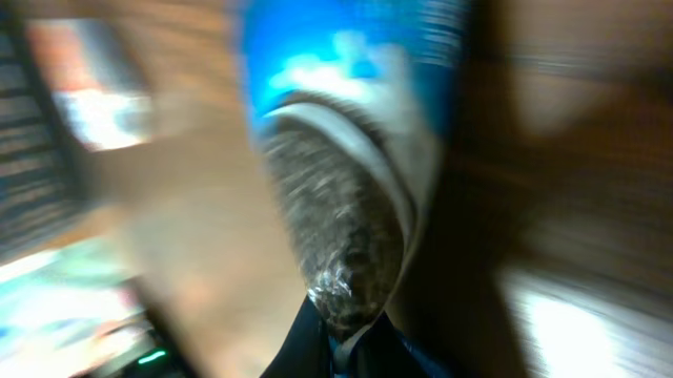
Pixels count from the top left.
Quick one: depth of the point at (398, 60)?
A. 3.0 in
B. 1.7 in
A
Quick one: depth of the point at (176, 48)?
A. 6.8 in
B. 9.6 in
A
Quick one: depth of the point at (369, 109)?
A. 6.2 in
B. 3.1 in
B
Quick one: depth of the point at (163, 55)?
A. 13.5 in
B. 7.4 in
B
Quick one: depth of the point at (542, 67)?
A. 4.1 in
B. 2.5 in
B
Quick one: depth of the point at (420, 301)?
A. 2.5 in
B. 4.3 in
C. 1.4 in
B
